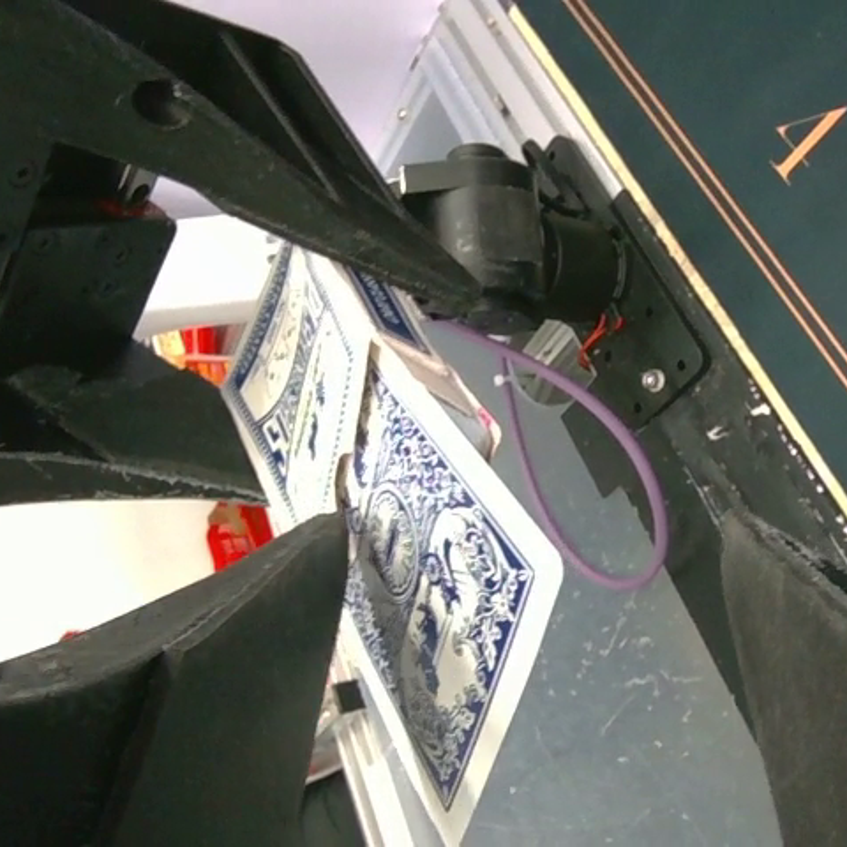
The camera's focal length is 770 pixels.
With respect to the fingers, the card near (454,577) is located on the left.
